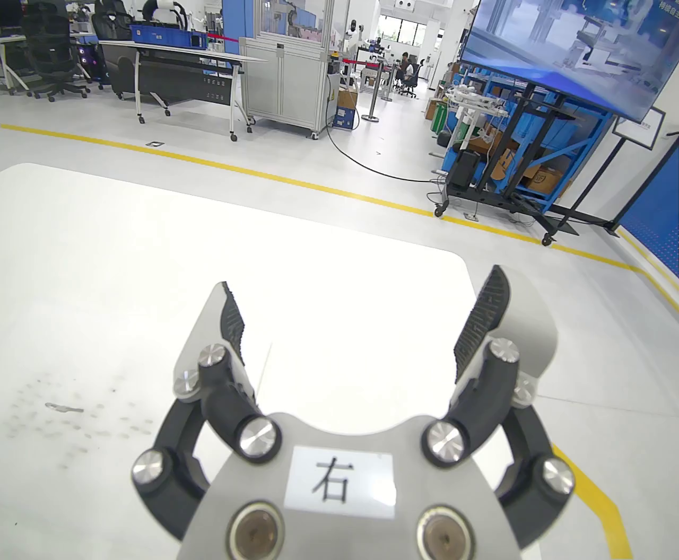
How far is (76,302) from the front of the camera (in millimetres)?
297

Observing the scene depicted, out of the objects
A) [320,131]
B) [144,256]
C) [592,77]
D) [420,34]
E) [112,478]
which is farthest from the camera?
[420,34]

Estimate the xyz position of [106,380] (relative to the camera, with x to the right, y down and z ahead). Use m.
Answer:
(-0.252, 0.120, 0.245)

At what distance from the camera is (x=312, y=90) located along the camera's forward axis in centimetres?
271.9

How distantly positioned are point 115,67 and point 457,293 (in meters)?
4.607

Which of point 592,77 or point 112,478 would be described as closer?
point 112,478

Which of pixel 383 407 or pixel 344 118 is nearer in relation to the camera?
pixel 383 407

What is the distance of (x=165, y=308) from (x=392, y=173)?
264.9cm

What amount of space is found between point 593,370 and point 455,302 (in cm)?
143.7

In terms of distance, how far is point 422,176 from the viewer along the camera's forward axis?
272.8 cm

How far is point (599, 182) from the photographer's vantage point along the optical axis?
229.5 cm

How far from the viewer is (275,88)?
9.035 ft

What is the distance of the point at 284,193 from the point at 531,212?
6.888 feet

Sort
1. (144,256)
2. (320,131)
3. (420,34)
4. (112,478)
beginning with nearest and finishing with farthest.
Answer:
(112,478), (144,256), (320,131), (420,34)

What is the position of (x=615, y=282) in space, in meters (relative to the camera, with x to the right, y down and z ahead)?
(2.097, 0.123, 1.864)

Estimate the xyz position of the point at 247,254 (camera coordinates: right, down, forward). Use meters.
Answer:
(-0.160, -0.022, 0.416)

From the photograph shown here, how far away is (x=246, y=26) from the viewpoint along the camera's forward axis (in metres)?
4.794

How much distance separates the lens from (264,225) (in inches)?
18.73

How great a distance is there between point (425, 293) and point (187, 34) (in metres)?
3.141

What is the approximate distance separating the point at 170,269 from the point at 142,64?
11.107 ft

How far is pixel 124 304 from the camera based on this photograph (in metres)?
0.310

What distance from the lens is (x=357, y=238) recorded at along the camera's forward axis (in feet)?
1.635

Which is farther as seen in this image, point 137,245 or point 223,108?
point 223,108
